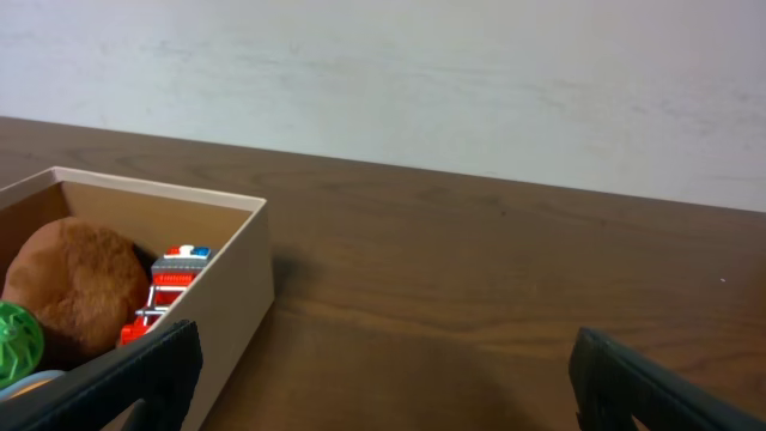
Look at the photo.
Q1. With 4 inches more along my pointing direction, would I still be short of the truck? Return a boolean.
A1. true

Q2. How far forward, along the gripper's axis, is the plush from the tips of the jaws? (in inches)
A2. 5.1 inches

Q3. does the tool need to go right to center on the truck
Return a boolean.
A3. false

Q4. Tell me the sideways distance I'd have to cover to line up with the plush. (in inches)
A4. left by 7.7 inches

